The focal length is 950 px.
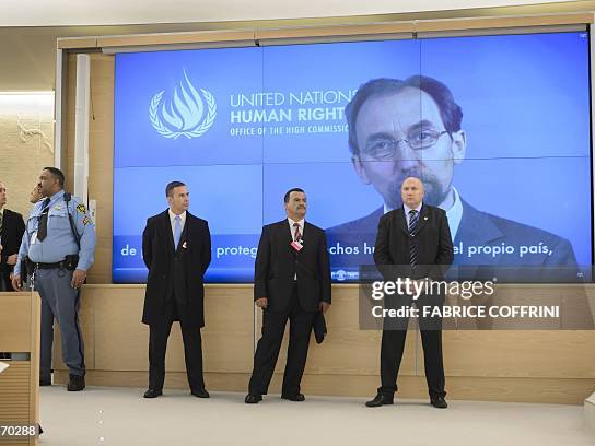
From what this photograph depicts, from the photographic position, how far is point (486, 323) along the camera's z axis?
710 centimetres

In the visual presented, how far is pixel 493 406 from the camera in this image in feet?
22.3

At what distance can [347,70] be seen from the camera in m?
7.70

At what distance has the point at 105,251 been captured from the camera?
7.96m

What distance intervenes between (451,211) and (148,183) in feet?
8.24

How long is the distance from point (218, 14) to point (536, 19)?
2.74 meters

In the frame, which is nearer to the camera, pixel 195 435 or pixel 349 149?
pixel 195 435

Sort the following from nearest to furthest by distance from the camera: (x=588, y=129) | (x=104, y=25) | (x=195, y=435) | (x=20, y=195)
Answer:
(x=195, y=435)
(x=588, y=129)
(x=104, y=25)
(x=20, y=195)

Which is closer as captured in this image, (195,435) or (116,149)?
(195,435)

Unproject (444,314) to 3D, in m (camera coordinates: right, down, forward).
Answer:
(1.10, 0.68, 7.07)

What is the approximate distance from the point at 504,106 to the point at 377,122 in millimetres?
999

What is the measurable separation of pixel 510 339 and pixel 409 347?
748 mm

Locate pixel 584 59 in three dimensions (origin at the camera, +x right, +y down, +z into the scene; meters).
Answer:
(2.20, -1.25, 7.27)

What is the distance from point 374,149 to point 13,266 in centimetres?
322

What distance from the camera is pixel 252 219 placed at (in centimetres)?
775

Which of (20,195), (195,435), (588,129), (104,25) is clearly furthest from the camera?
(20,195)

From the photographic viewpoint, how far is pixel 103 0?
7943 millimetres

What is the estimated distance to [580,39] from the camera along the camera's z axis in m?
7.29

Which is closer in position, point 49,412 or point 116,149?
point 49,412

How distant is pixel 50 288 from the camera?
24.7 ft

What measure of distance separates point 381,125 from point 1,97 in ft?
17.9

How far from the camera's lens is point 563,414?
637 centimetres

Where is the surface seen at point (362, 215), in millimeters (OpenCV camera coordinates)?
(519, -57, 7570)
